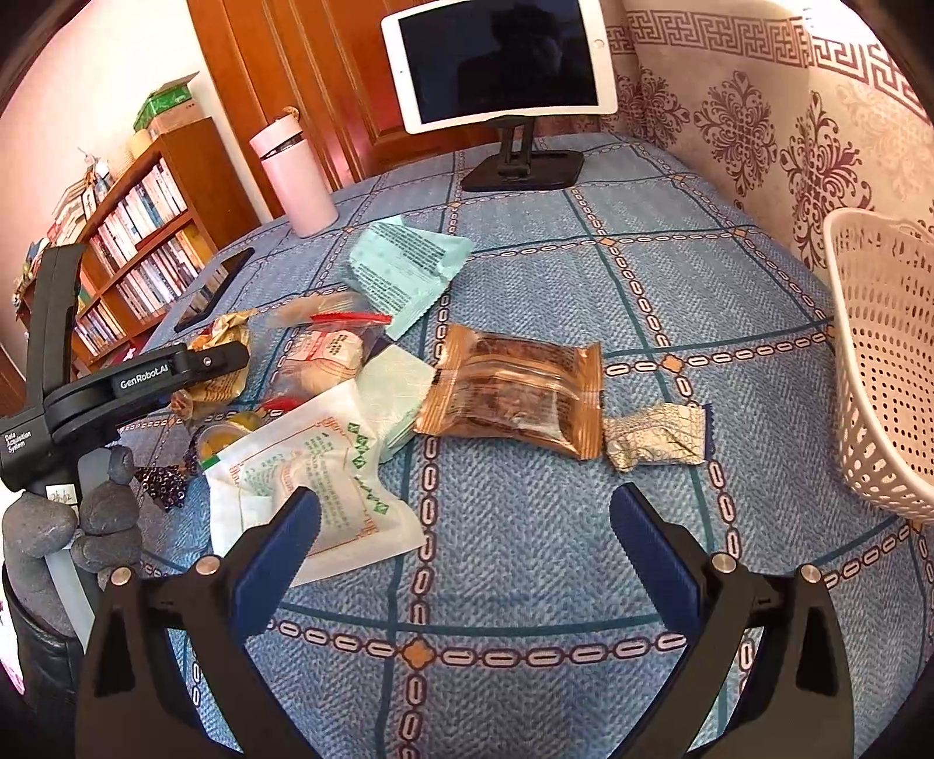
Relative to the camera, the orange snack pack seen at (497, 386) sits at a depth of 0.16 meters.
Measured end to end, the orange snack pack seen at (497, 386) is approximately 0.08 meters.
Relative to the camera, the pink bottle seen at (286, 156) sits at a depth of 0.33 meters.
